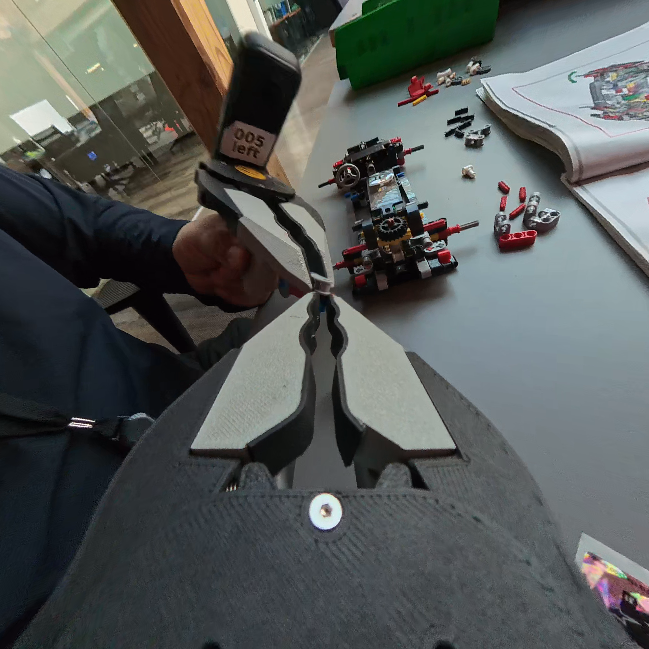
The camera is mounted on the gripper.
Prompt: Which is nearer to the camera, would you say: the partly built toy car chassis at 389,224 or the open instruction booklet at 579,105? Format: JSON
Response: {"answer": "partly built toy car chassis"}

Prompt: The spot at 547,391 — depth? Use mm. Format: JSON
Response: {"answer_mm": 148}

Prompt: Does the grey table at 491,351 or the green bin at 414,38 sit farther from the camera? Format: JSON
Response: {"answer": "green bin"}

